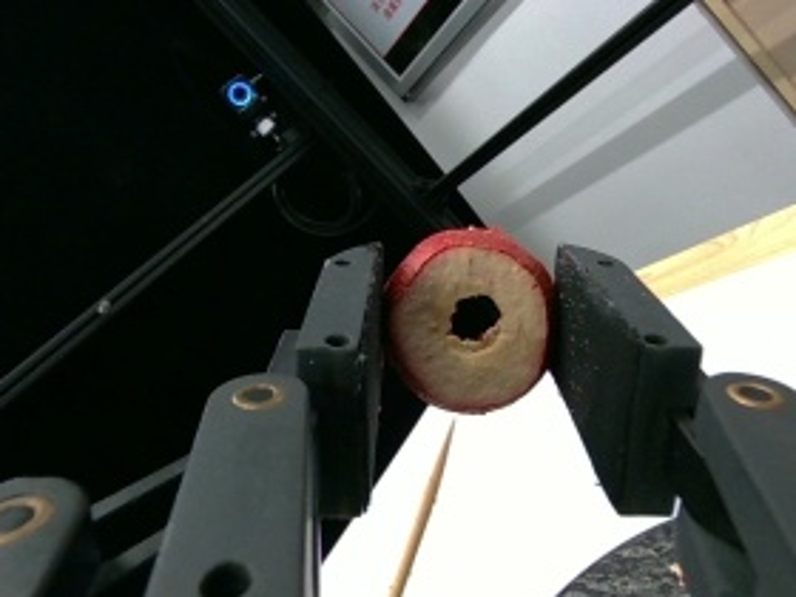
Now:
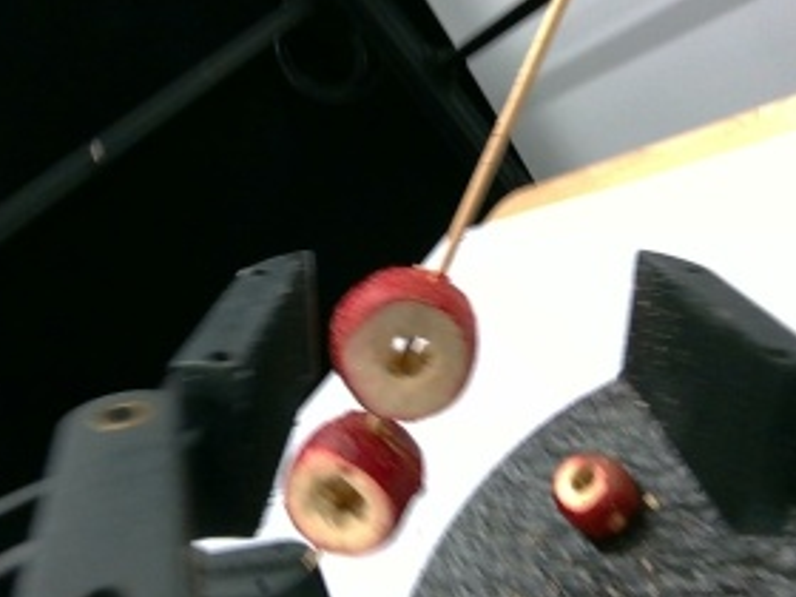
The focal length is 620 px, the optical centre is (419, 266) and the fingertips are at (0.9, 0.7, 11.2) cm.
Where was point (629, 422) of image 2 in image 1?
[646, 594]
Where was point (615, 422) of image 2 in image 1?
[632, 594]
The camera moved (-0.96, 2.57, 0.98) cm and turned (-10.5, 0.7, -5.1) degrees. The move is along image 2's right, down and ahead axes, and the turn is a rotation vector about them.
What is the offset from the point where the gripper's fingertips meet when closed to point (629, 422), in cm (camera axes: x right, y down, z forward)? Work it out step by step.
Match in image 1: (646, 594)
Lens distortion: small
With the camera's turn undone = (646, 594) rotated by (10.5, -0.7, 5.1) degrees = (598, 476)
Shift in y = 476 - 422 = 54 px
Pixels from centre = 476 - 266 = 210 px
Depth = (focal length · move down - pixels from centre · move ahead) / shift = (620 · 2.57 - 210 · 0.98) / 54 = (1593.4 - 205.8) / 54 = 1387.6 / 54 = 25.7 cm
Right of the camera = (x - centre x) · depth / focal length = (629 - 419) · 25.7 / 620 = 8.7 cm
Down from the camera = (y - centre y) · depth / focal length = (422 - 266) · 25.7 / 620 = 6.5 cm
From the fingertips = (right, down, depth) - fingertips = (8.7, 6.5, 25.7) - (0.9, 0.7, 11.2) = (7.8, 5.8, 14.5) cm
Between the fingers? no
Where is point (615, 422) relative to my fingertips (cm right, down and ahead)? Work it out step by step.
Match in image 1: (632, 594)
Lens distortion: small
With the camera's turn undone = (632, 594) rotated by (10.5, -0.7, 5.1) degrees = (585, 475)
Shift in y = 475 - 422 = 53 px
Pixels from centre = 475 - 266 = 209 px
Depth = (focal length · move down - pixels from centre · move ahead) / shift = (620 · 2.57 - 209 · 0.98) / 53 = (1593.4 - 204.82) / 53 = 1388.58 / 53 = 26.2 cm
Right of the camera = (x - centre x) · depth / focal length = (615 - 419) · 26.2 / 620 = 8.3 cm
Down from the camera = (y - centre y) · depth / focal length = (422 - 266) · 26.2 / 620 = 6.6 cm
From the fingertips = (right, down, depth) - fingertips = (8.3, 6.6, 26.2) - (0.9, 0.7, 11.2) = (7.4, 5.9, 15.0) cm
Between the fingers? no
